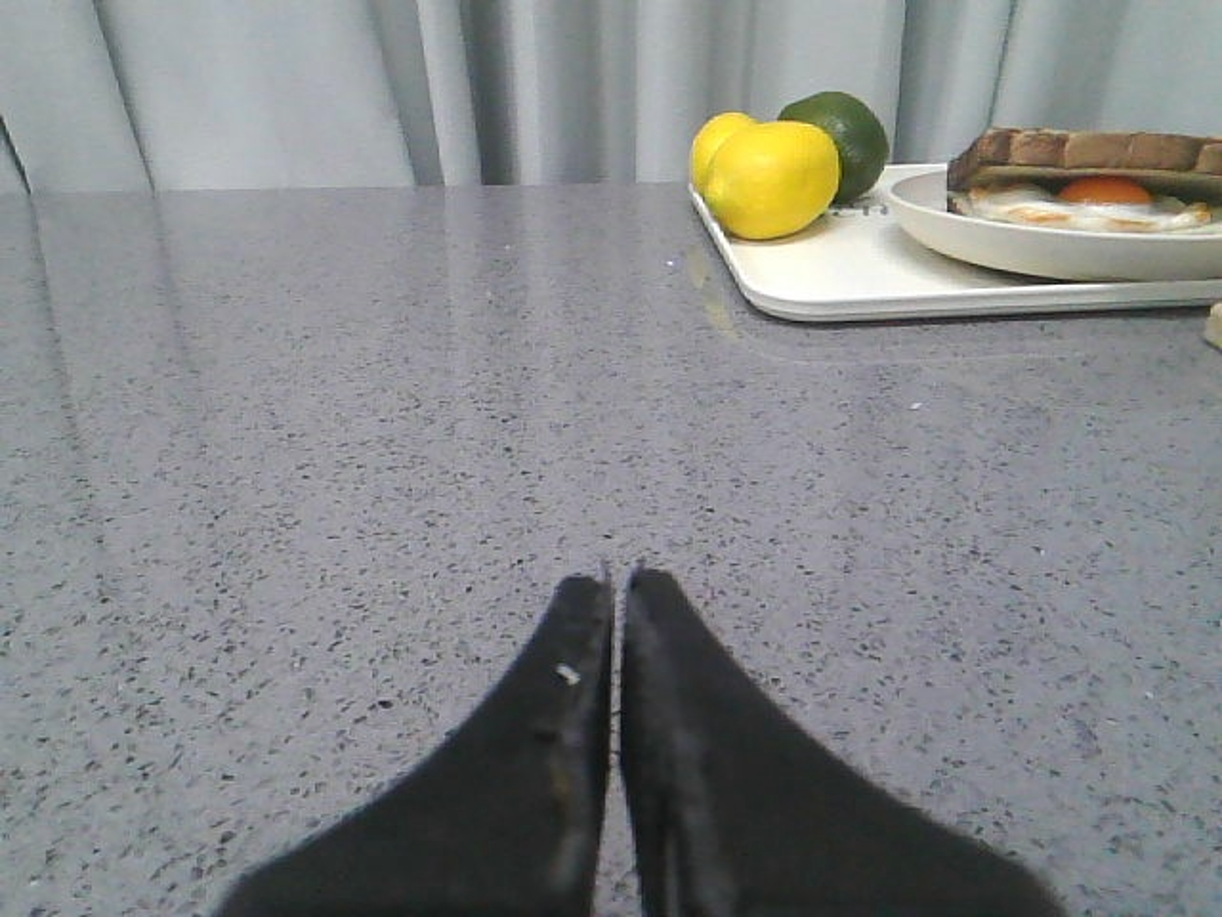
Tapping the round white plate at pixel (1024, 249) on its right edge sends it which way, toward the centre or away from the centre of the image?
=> toward the centre
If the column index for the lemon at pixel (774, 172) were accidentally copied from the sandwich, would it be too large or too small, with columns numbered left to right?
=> too large
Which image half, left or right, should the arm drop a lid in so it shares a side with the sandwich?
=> right
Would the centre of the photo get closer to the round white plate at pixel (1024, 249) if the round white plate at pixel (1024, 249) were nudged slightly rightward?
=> no
